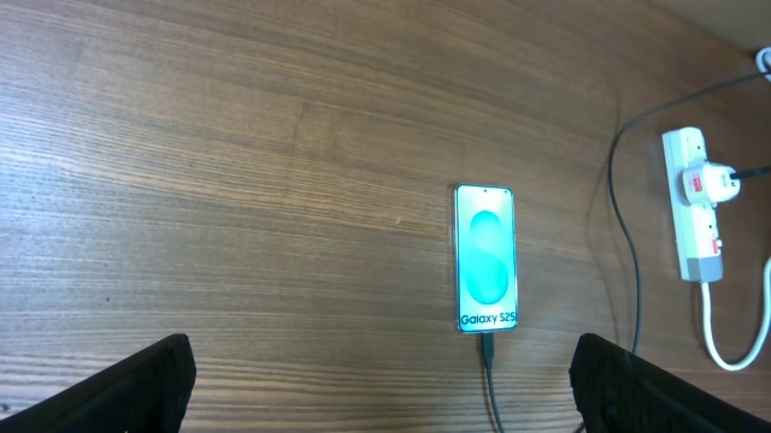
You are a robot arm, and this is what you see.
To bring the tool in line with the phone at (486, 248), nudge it right.
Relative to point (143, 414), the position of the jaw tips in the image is higher.
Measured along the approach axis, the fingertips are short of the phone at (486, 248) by 269 mm.
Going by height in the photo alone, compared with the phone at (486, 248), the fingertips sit lower.
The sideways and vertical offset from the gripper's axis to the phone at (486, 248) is 100 mm to the right and 129 mm down.
